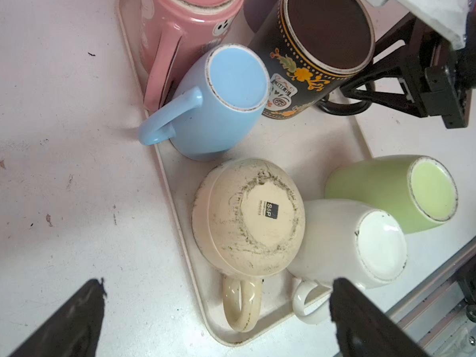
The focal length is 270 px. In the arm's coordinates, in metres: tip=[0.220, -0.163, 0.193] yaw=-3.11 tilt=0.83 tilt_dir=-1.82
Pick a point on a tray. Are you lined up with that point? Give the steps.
Tray: pixel (300, 149)
Spot straight below the gripper: (159, 261)
Offset right in the picture: about 0.166 m
Offset up in the picture: about 0.118 m
Picture right, in the arm's axes = (cos(yaw), sin(yaw)) = (cos(-3.11), sin(-3.11)) = (-1.000, -0.032)
Picture up, in the arm's axes = (-sin(yaw), cos(yaw)) = (0.032, -1.000)
Move = offset right * picture right + offset up * picture up = 0.166 * (-1.000, -0.032) + 0.118 * (0.032, -1.000) = (-0.162, -0.123) m
Goal = tip + move = (0.220, -0.163) + (-0.162, -0.123) = (0.058, -0.286) m
Distance to move = sqrt((-0.162)^2 + (-0.123)^2) = 0.203 m
Lined up (within 0.02 m)? 0.203 >= 0.02, so no
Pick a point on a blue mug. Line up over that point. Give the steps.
Blue mug: pixel (230, 95)
Spot straight below the gripper: (159, 261)
Offset right in the picture: about 0.035 m
Offset up in the picture: about 0.116 m
Picture right, in the arm's axes = (cos(yaw), sin(yaw)) = (cos(-3.11), sin(-3.11)) = (-1.000, -0.032)
Picture up, in the arm's axes = (-sin(yaw), cos(yaw)) = (0.032, -1.000)
Move = offset right * picture right + offset up * picture up = 0.035 * (-1.000, -0.032) + 0.116 * (0.032, -1.000) = (-0.031, -0.117) m
Goal = tip + move = (0.220, -0.163) + (-0.031, -0.117) = (0.189, -0.280) m
Distance to move = sqrt((-0.031)^2 + (-0.117)^2) = 0.121 m
Already lined up (within 0.02 m)? 0.121 >= 0.02, so no
